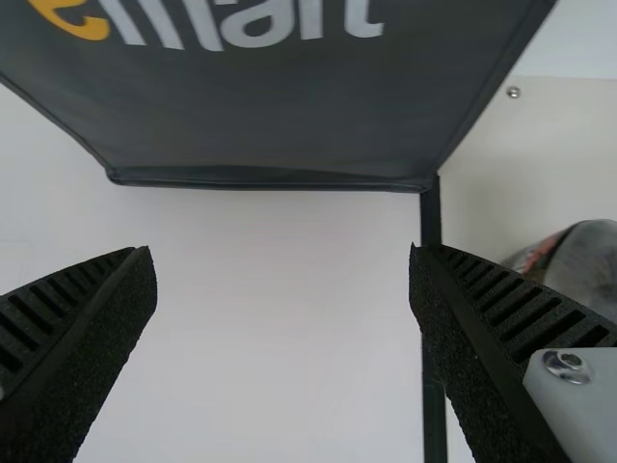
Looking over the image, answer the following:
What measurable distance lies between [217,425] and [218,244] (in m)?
0.145

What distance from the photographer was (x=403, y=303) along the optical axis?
31.4 centimetres

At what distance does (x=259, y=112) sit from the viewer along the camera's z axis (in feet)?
0.739

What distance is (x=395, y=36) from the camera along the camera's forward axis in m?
0.167

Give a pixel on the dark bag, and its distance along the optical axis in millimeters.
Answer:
(270, 134), 252 millimeters

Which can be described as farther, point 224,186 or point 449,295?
point 224,186

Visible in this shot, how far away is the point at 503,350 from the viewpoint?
7.2 cm

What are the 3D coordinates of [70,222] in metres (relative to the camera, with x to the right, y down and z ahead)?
(-0.216, -0.008, 0.340)

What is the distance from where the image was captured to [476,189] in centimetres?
34.3

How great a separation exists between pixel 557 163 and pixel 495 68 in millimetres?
210

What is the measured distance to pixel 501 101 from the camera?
1.212 feet

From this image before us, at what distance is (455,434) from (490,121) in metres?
0.280

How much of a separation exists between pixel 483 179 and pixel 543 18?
0.651ft

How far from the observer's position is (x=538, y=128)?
360mm

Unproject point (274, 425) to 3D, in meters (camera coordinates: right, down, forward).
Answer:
(-0.027, 0.149, 0.289)

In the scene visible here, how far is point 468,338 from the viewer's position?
7.6 cm

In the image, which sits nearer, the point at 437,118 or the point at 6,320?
the point at 6,320

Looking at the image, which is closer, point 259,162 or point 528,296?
point 528,296
